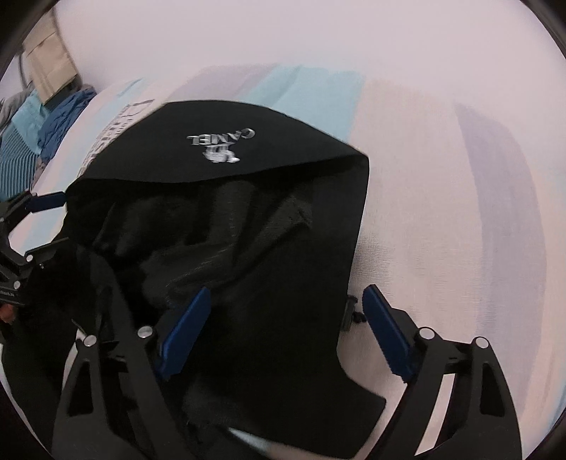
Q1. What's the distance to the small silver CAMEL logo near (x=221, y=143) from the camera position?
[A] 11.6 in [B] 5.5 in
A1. B

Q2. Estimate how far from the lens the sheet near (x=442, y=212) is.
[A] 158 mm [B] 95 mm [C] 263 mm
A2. A

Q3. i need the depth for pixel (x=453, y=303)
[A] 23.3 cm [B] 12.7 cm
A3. B

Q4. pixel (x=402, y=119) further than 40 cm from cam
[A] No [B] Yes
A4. A

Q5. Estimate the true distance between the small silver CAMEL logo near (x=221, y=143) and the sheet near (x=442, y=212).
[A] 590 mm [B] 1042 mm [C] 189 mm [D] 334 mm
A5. C

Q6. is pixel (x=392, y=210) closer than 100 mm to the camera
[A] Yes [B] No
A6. B

